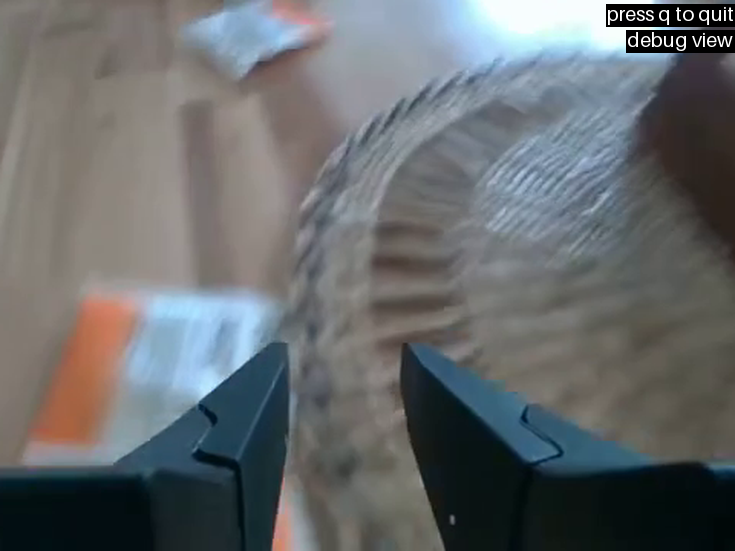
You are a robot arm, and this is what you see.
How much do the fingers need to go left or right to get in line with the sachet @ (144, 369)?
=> The side offset from the fingertips to the sachet @ (144, 369) works out to 6.5 centimetres to the left.
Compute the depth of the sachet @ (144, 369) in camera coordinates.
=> The sachet @ (144, 369) is at a depth of 16.8 centimetres.
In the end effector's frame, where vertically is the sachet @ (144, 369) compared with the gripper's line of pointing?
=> Aligning the fingers with the sachet @ (144, 369), as seen in the wrist camera, takes a vertical move of 3.3 centimetres down.
